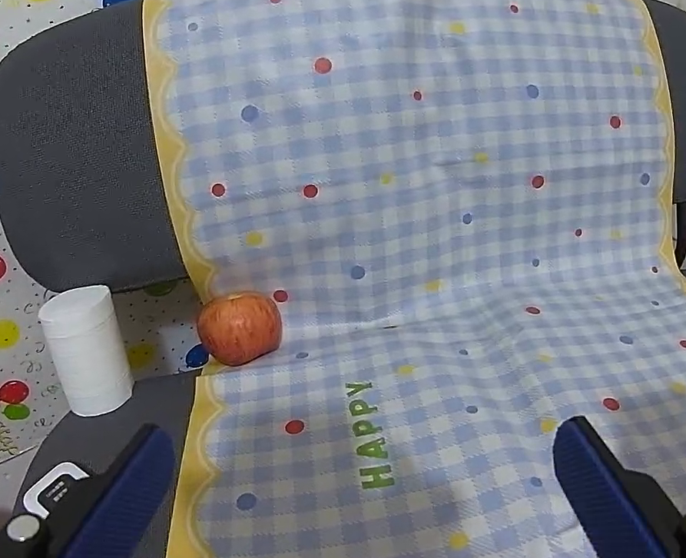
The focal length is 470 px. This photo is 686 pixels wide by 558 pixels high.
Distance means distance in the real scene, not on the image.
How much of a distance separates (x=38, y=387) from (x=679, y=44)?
3.175ft

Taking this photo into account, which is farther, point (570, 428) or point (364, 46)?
point (364, 46)

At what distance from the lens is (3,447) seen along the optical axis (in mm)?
546

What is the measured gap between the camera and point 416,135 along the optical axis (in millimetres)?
435

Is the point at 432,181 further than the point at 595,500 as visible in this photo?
Yes

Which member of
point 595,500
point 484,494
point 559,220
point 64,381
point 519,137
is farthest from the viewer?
point 559,220

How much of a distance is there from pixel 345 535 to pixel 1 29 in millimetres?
575

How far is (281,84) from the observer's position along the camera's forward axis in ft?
1.293

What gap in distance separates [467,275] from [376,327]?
11.9 cm

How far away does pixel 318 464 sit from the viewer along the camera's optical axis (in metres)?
0.329

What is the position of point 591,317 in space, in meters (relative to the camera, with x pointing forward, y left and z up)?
(0.445, -0.260, -0.039)

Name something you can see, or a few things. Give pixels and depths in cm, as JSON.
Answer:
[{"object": "red apple", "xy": [240, 330], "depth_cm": 42.8}, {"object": "grey chair", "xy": [73, 141], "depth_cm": 37.1}, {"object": "white paper cup", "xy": [86, 349], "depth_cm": 36.9}, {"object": "blue checked cloth", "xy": [442, 257], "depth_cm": 49.5}]

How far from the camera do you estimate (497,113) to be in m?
0.443

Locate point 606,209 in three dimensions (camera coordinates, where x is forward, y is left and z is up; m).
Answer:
(0.498, -0.313, 0.086)

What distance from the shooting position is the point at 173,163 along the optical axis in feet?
1.301

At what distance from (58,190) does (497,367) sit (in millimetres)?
434

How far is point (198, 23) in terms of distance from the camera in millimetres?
373

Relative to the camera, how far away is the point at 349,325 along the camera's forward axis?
0.502 metres
